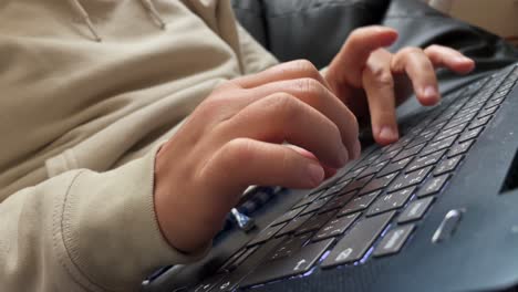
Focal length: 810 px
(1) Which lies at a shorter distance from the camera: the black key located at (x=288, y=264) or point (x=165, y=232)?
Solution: the black key located at (x=288, y=264)
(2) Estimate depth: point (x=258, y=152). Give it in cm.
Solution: 31.6 centimetres
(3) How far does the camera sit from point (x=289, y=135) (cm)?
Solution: 33.4 centimetres
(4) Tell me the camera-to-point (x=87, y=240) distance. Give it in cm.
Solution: 34.4 centimetres
